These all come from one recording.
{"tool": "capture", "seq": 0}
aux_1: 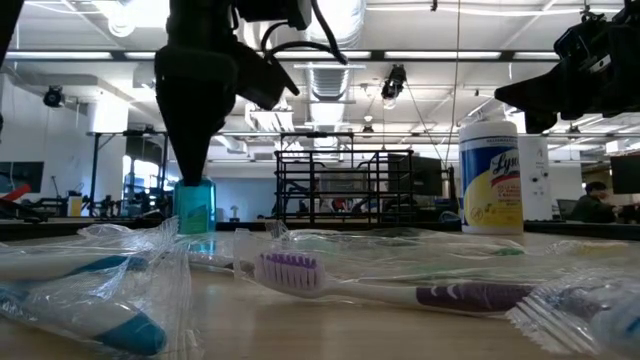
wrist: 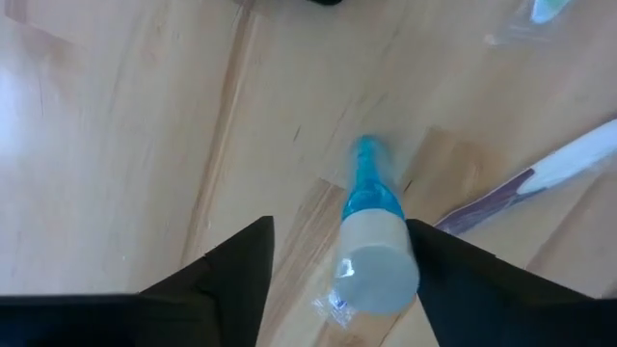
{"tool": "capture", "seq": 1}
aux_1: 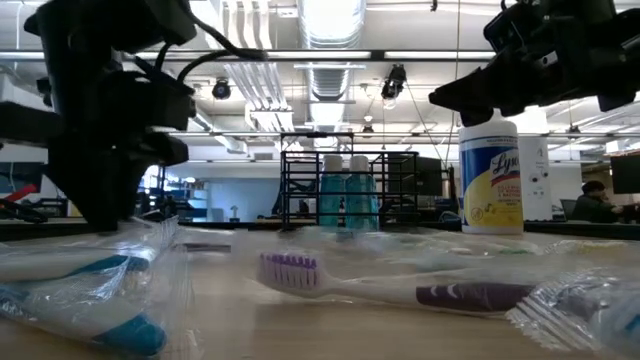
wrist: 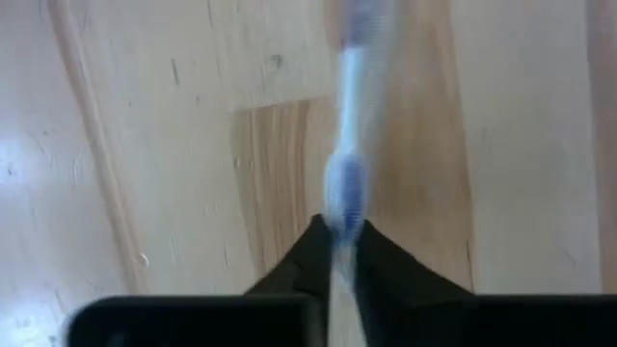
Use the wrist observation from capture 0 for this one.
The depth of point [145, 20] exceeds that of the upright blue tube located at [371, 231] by 9.8 cm.
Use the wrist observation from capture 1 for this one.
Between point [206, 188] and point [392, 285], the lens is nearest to point [392, 285].
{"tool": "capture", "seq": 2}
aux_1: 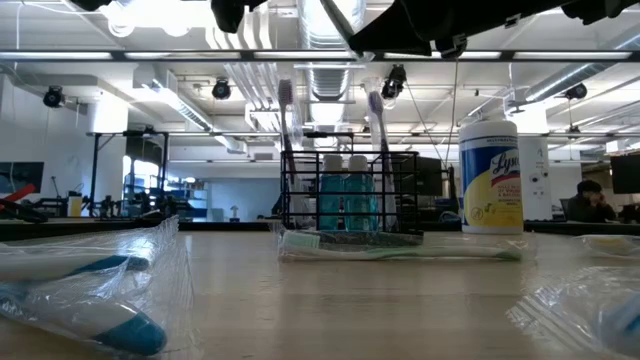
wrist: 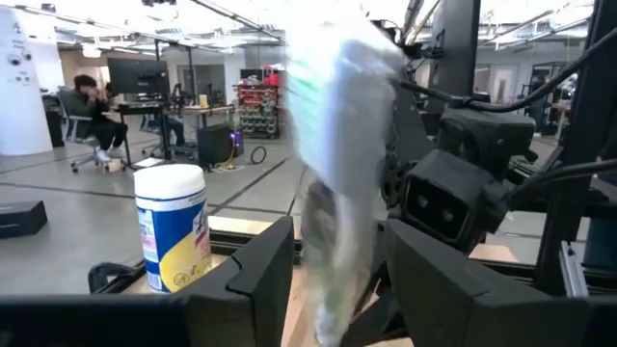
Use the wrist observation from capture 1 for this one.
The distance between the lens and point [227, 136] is 13.4 cm.
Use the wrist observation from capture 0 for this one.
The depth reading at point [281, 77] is 18.4 cm.
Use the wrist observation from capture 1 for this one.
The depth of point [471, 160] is 12.7 cm.
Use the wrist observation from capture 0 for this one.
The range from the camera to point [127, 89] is 19.4 cm.
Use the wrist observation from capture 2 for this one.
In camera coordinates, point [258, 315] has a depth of 6.3 cm.
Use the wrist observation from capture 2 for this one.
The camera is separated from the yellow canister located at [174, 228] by 49.6 cm.
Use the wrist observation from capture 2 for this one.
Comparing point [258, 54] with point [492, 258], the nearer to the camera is point [492, 258].
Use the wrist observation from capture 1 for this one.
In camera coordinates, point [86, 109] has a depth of 13.9 cm.
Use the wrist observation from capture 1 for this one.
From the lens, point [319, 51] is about 12.9 cm away.
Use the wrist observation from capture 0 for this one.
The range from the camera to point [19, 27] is 19.0 cm.
